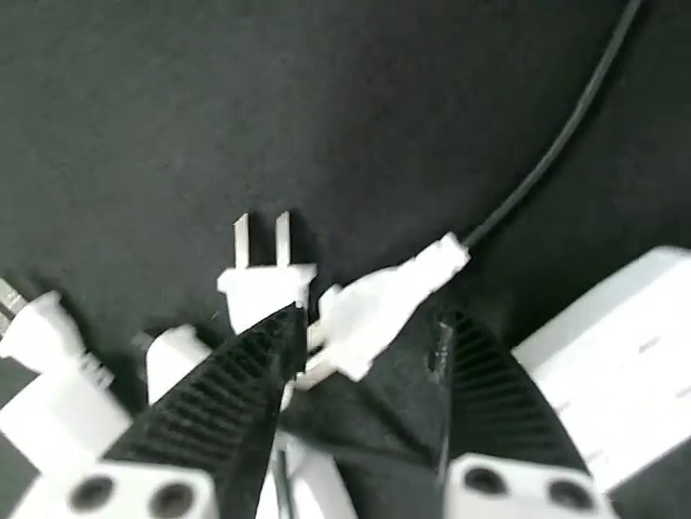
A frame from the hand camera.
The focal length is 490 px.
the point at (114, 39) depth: 13.3 centimeters
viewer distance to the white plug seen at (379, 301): 12.8 centimeters
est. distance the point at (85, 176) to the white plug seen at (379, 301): 9.9 centimeters
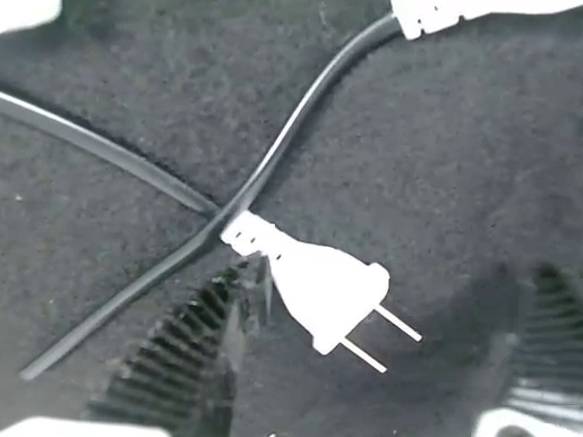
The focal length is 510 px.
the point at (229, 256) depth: 12.0 centimeters
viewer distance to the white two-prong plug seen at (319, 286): 12.2 centimeters
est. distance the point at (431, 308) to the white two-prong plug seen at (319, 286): 2.8 centimeters
